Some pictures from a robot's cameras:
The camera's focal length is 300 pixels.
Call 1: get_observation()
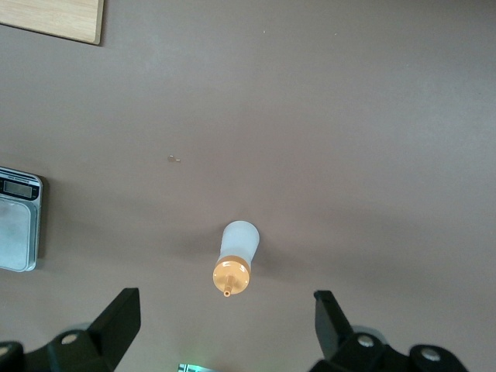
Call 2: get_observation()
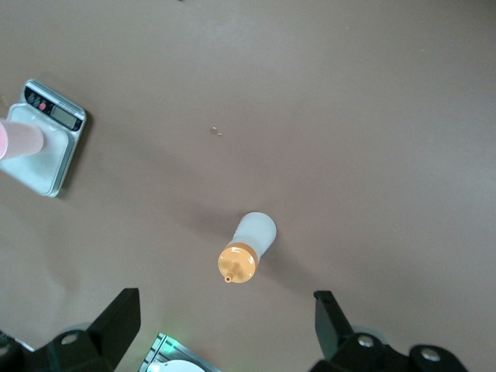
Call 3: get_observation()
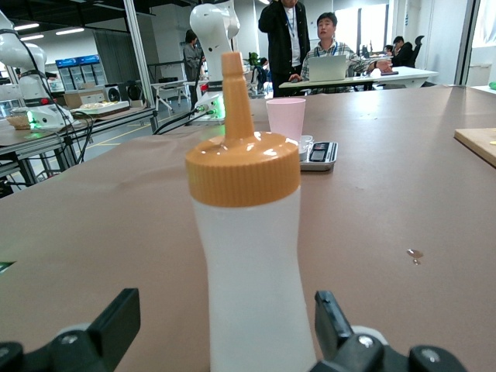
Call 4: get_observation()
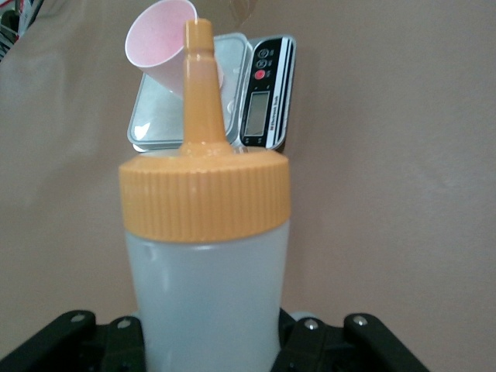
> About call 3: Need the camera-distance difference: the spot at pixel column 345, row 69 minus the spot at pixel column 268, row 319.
242.9cm
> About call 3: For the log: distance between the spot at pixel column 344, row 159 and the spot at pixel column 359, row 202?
20.0cm
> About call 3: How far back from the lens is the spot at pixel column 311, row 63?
262.0cm
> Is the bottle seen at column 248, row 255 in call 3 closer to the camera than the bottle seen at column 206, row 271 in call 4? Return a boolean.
false
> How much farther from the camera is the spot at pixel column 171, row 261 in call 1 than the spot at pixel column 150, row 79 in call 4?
22.2cm
